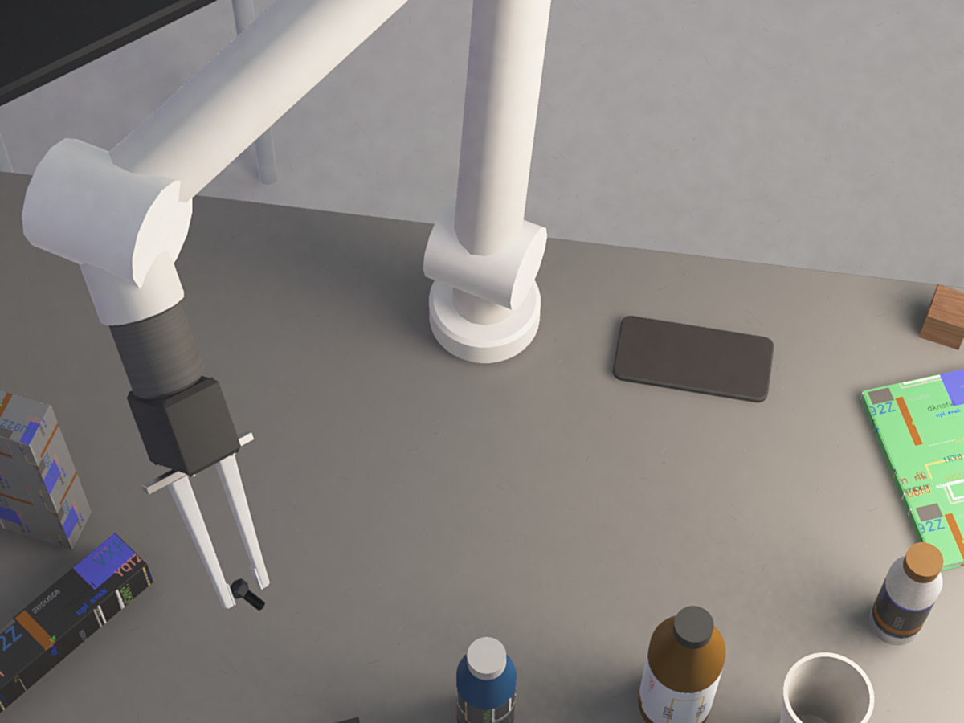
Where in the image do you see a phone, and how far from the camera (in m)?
(693, 359), 1.722 m

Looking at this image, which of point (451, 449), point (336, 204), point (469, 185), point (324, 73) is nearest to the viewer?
point (324, 73)

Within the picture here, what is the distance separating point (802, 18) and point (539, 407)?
1.51 m

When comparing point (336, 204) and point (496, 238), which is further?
point (336, 204)

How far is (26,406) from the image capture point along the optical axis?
148.5 cm

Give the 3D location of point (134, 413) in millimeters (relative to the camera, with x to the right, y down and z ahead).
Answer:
(-246, 37, 1325)

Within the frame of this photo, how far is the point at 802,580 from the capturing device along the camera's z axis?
1.62 metres

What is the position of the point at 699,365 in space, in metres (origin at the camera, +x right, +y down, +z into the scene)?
(0.200, 0.003, 1.719)

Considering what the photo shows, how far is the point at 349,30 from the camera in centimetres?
127.7

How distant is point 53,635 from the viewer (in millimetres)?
1545

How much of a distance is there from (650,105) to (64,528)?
5.120 ft

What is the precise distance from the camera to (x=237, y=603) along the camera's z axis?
63.03 inches

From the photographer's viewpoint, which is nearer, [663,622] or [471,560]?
[663,622]

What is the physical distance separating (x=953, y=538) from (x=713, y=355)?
272mm

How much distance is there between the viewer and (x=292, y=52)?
4.143ft

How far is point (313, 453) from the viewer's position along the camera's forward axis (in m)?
1.68

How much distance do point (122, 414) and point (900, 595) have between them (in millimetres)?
704

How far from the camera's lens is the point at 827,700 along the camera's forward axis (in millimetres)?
1521

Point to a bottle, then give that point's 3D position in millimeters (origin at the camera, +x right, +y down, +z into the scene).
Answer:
[908,594], at (344, 188, 1508)
